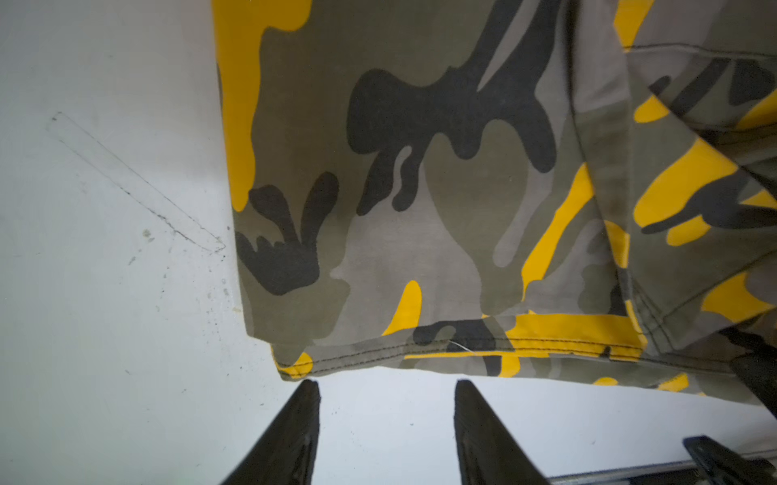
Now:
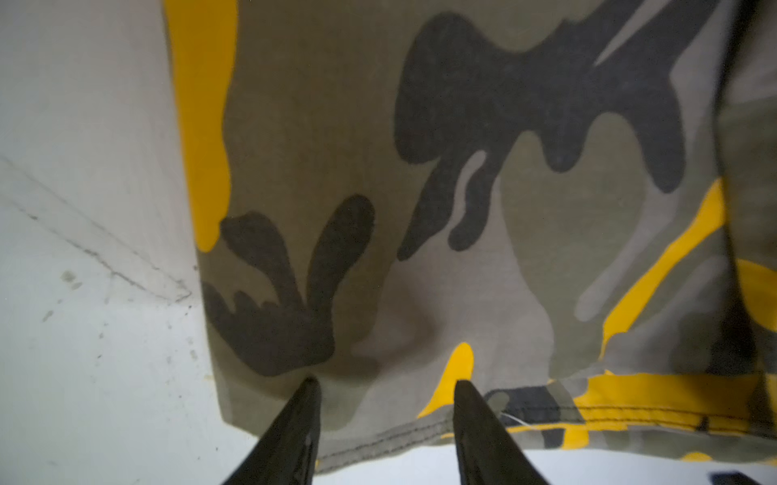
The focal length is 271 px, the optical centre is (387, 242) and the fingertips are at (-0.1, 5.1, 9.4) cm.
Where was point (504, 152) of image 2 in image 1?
[424, 147]
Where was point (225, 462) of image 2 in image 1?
[246, 378]
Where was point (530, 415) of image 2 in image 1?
[472, 344]
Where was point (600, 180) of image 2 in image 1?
[495, 164]
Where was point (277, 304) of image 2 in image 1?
[283, 243]
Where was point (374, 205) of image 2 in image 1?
[338, 178]
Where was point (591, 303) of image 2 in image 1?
[504, 253]
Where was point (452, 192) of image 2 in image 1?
[391, 171]
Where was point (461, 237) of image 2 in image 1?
[401, 202]
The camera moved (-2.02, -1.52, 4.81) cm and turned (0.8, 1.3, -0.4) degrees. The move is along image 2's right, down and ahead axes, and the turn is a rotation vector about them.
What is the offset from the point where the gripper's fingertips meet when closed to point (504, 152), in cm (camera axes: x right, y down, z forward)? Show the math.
Same point in image 1: (424, 147)
Lens distortion: small
With the camera's turn undone = (424, 147) rotated by (-0.8, -1.3, 0.4) degrees = (418, 152)
Disparity in x = 418 - 504 = -86 px
Pixels from centre = 418 - 387 = 31 px
Depth = (focal length * move right - pixels from centre * move ahead) / disparity = (271 * (-2.02) - 31 * 4.81) / (-86) = (-547.42 - 149.11) / (-86) = -696.53 / (-86) = 8.1 cm
Right of the camera: about 3.5 cm
Down from the camera: about -2.5 cm
From the fingertips = (right, down, depth) - fingertips = (3.5, -2.5, 8.1) - (-0.1, 5.1, 9.4) = (3.6, -7.6, -1.3) cm
Would closing now pinch that exact spot? no
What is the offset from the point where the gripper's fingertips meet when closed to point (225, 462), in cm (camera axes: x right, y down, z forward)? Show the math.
Same point in image 1: (246, 378)
Lens distortion: small
With the camera's turn undone = (246, 378) rotated by (-0.8, -1.3, 0.4) degrees = (236, 383)
Disparity in y = 383 - 462 = -79 px
Pixels from centre = 383 - 242 = 141 px
Depth = (focal length * move down - pixels from centre * move ahead) / disparity = (271 * (-1.52) - 141 * 4.81) / (-79) = (-411.92 - 678.21) / (-79) = -1090.13 / (-79) = 13.8 cm
Right of the camera: about -8.3 cm
Down from the camera: about 10.5 cm
From the fingertips = (right, down, depth) - fingertips = (-8.3, 10.5, 13.8) - (-0.1, 5.1, 9.4) = (-8.2, 5.4, 4.4) cm
Would closing now pinch that exact spot? no
